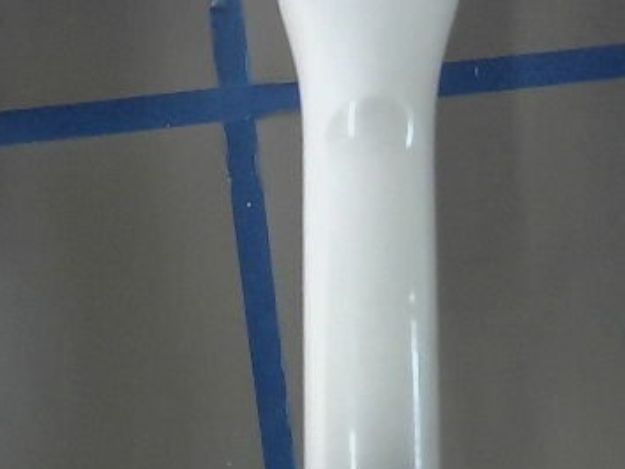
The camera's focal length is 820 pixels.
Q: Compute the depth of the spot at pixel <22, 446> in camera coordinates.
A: 25.5 cm.
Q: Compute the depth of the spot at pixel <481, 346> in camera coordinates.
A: 25.6 cm.
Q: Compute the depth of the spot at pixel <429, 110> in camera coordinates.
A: 15.6 cm.
